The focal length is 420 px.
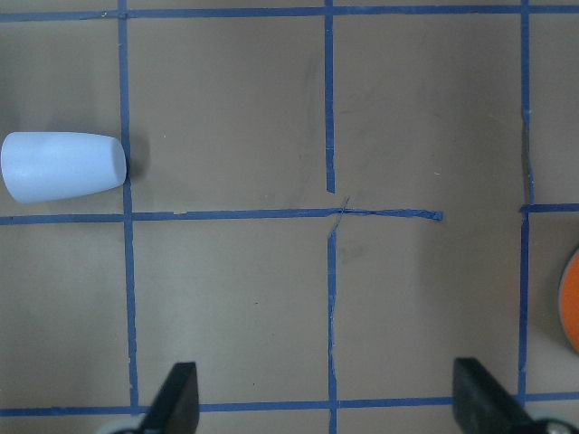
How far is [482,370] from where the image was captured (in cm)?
13.5

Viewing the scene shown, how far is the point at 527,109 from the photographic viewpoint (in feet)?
1.652

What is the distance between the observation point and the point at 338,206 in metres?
0.506

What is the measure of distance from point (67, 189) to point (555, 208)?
1.846 feet

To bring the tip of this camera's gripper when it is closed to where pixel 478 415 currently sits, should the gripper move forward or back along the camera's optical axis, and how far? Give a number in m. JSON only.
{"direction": "back", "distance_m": 0.035}

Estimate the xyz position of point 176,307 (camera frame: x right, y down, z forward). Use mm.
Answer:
(-138, 108, 508)

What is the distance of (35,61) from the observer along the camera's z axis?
490mm

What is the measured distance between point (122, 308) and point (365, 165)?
1.113 feet

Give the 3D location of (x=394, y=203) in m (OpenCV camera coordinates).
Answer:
(0.126, -0.018, 0.507)

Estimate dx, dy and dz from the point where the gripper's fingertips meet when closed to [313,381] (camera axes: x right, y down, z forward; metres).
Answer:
(0.016, 0.142, 0.356)

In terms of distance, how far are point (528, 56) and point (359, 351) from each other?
16.13 inches

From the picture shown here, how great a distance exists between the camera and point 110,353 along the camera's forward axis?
0.510m

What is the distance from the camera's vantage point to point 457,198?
50.8 centimetres

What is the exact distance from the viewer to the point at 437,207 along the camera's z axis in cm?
50.8

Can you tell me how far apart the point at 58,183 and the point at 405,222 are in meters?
0.390

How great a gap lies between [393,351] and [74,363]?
389 millimetres

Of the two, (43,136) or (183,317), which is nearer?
(43,136)

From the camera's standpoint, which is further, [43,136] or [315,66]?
[315,66]

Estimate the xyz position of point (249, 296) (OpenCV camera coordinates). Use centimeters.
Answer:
(-5.0, 9.4, 50.9)

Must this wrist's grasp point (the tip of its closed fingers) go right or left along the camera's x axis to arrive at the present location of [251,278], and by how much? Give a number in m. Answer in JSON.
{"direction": "left", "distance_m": 0.059}

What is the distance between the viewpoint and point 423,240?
51.0 centimetres

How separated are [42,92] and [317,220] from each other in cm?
35.8

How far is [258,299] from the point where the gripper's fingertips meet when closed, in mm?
355

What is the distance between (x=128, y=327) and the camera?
1.669ft
